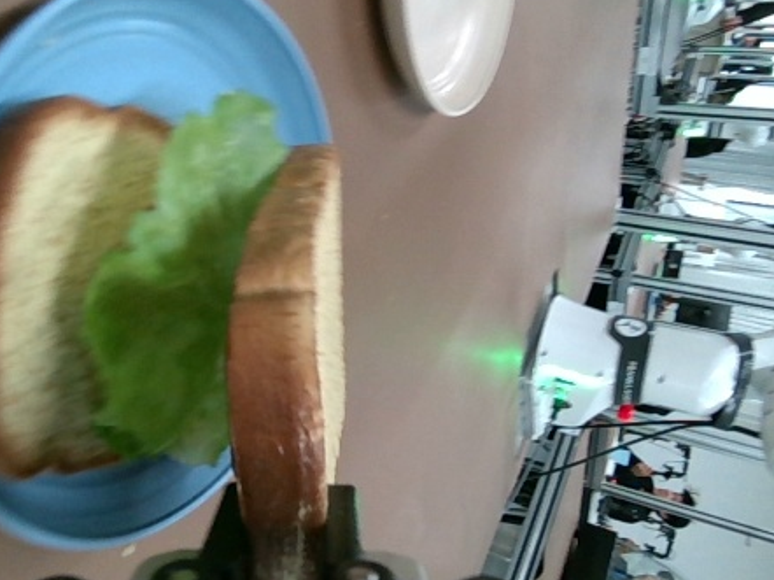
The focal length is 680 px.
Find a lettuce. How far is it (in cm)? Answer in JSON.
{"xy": [186, 275], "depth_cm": 17.9}
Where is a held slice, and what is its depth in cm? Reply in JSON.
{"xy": [291, 344], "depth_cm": 12.5}
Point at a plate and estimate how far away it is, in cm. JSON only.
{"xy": [116, 13], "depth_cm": 21.3}
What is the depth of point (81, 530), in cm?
22.1
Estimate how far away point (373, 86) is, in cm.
39.8
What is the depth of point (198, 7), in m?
0.24
